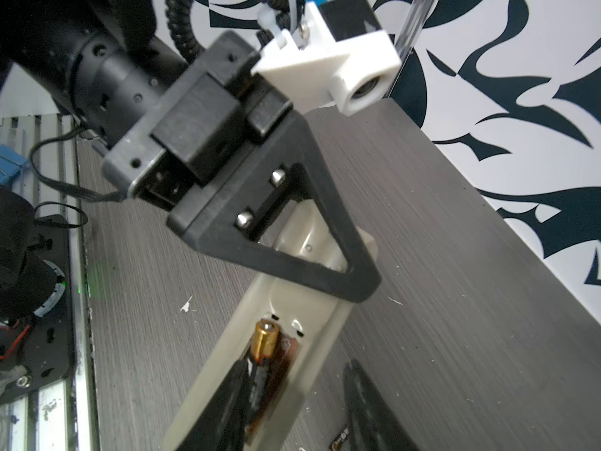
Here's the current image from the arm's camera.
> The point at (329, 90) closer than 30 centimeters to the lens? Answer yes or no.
Yes
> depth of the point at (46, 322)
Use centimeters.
27.0
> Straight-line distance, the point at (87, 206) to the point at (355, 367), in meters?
0.434
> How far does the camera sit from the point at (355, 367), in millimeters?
85
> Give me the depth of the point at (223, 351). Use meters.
0.115
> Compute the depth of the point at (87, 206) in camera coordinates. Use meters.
0.361
